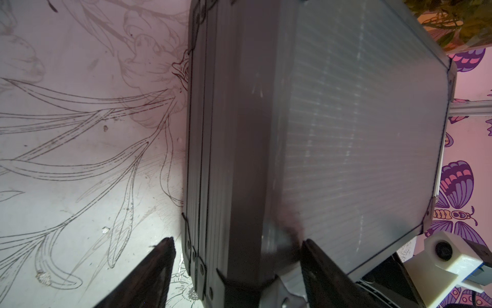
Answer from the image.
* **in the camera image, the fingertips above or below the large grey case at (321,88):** below
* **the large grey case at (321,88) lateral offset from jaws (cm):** 4 right
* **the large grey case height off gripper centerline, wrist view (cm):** 8 up
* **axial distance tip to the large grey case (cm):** 3
